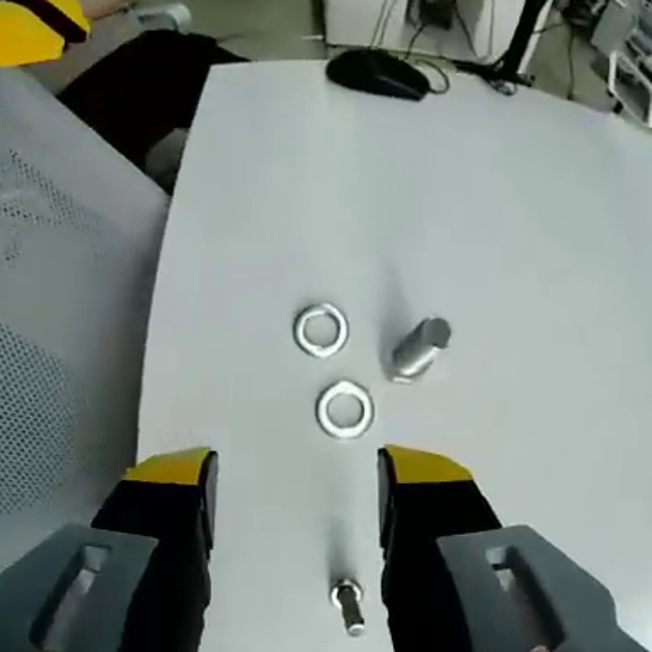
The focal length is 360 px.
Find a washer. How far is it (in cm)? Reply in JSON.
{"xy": [326, 308], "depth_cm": 23.7}
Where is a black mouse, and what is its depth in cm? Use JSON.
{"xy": [366, 70], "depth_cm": 31.6}
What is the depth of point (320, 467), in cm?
19.8
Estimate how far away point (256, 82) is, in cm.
35.3
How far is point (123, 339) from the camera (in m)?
0.261
